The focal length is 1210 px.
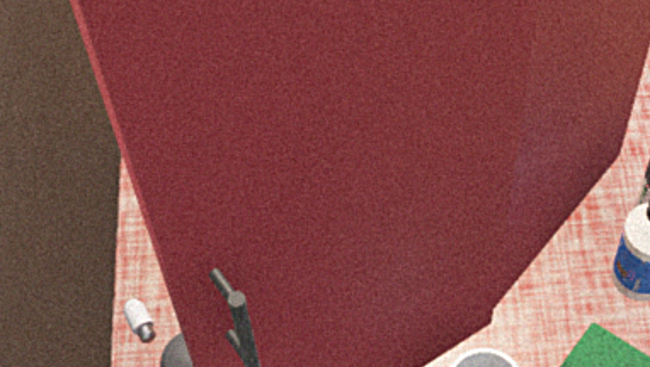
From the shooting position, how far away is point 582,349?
3.674 ft

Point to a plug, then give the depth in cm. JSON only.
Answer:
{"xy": [140, 320], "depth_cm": 116.9}

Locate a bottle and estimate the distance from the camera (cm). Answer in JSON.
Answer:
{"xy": [649, 248], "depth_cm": 110.1}

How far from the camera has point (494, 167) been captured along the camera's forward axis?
92.4 centimetres

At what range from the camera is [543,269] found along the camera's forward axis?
120.1 cm

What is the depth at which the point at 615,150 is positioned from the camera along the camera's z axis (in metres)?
1.24

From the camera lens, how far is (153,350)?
1174 mm
